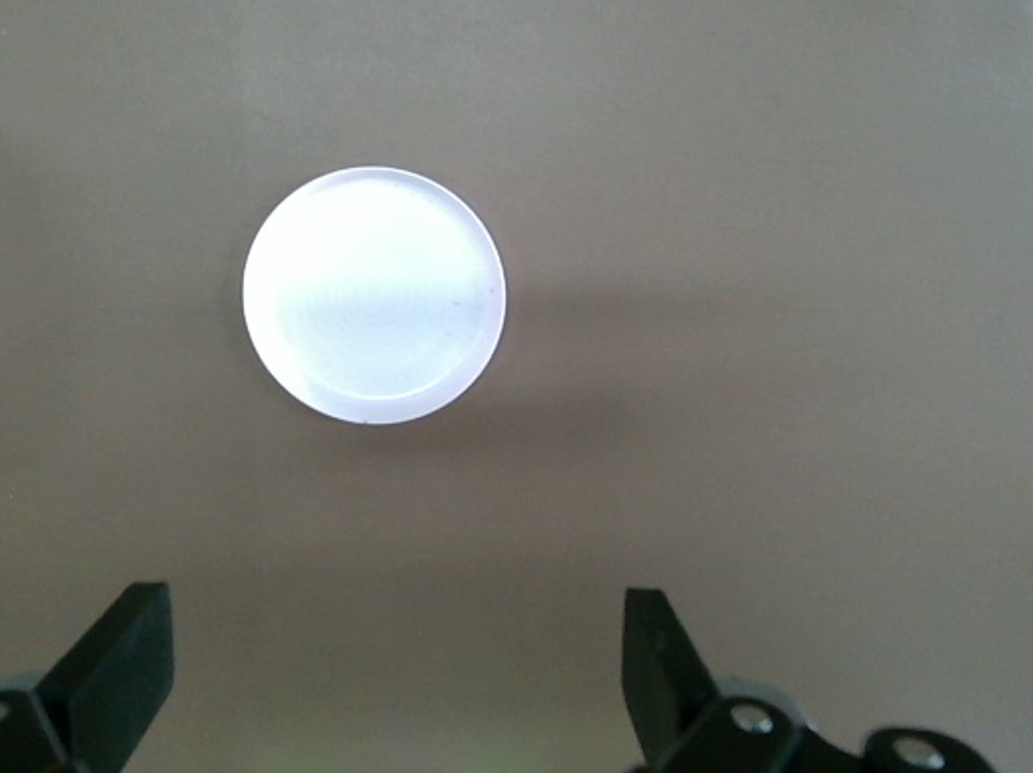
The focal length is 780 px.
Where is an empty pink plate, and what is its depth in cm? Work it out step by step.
Pixel: (374, 296)
Endpoints: (242, 295), (506, 295)
Span in the image = 506 - 242 = 264 px
Actual span: about 18.7 cm
Distance = focal length * actual span / span in the image = 780 * 18.7 / 264 = 55.2 cm
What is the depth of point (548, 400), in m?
0.585
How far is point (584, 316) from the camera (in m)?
0.572
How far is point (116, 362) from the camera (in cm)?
57.2
